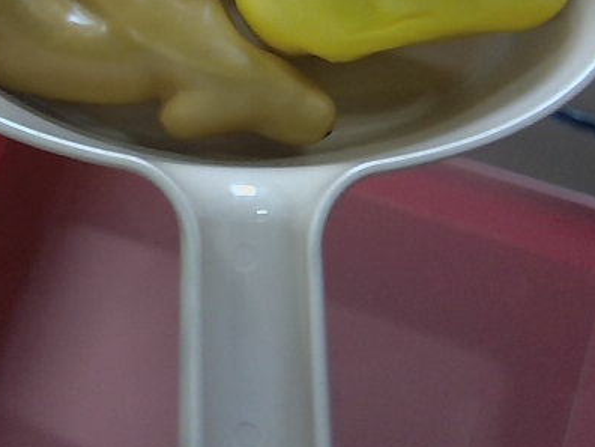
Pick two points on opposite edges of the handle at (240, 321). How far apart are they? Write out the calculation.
Physical span ~ 2.7 cm
Edges: (181, 322), (323, 321)
Span in the image = sqrt((323 - 181)**2 + (322 - 321)**2) = 142 px
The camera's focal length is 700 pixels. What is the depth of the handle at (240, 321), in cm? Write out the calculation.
Distance from the camera = focal length * physical span / span in the image = 700 * 2.7 / 142 = 13.3 cm
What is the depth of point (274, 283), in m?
0.131
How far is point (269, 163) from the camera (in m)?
0.183
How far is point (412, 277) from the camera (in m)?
0.338
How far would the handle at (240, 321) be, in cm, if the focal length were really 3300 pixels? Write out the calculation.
Distance from the camera = focal length * physical span / span in the image = 3300 * 2.7 / 142 = 62.7 cm
